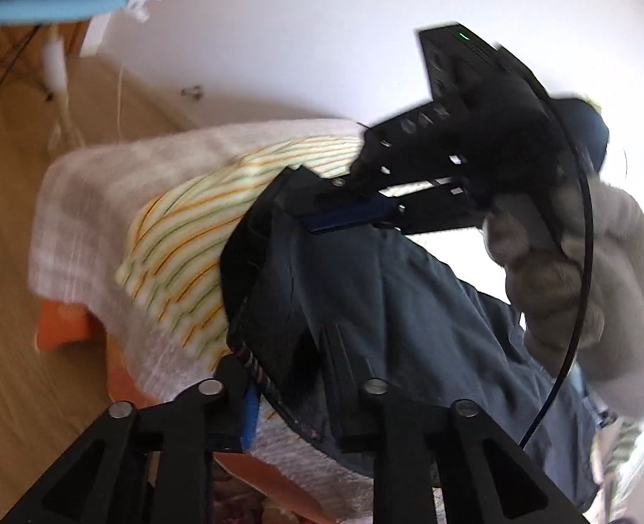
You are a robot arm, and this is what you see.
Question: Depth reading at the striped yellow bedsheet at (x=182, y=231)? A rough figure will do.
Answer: Estimated at 13 cm.

